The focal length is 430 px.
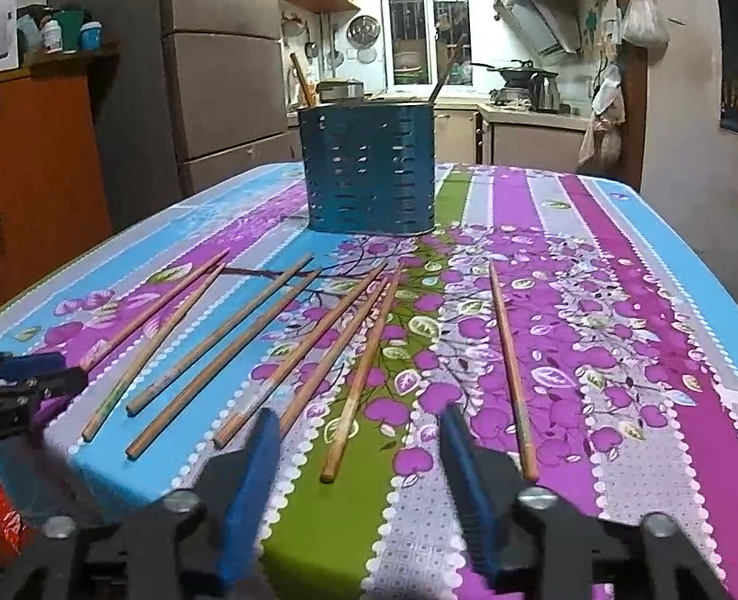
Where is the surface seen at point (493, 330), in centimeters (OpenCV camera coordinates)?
(8.5, 2.1, 28.5)

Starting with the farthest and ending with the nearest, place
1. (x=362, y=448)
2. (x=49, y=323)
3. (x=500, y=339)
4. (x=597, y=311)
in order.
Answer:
1. (x=49, y=323)
2. (x=597, y=311)
3. (x=500, y=339)
4. (x=362, y=448)

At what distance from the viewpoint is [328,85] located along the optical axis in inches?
112.87

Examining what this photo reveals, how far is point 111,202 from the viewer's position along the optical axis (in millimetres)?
1097

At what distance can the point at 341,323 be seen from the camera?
30.6cm

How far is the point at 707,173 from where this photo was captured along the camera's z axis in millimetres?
1222

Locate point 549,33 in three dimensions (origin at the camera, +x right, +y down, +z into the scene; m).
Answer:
(1.050, -1.557, 1.964)

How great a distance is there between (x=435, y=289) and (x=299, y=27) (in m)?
3.207

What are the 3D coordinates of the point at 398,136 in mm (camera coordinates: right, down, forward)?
(30, -163, 402)

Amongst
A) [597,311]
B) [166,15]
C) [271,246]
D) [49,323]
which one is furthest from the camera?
[166,15]

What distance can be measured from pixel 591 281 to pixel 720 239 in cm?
161.7

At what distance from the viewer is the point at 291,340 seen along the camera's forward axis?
0.946ft

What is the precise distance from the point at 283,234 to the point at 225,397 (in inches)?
10.76

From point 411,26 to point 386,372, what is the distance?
3.777 metres

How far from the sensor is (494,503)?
7.4cm

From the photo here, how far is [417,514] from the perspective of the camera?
165mm

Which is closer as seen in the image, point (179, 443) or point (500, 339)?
point (179, 443)

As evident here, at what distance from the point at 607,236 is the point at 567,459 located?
0.351m

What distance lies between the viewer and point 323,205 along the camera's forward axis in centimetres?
46.4

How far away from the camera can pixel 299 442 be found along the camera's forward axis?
0.206 m

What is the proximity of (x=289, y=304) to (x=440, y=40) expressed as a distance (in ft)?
12.023

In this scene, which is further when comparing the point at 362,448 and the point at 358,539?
the point at 362,448

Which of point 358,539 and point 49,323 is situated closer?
point 358,539
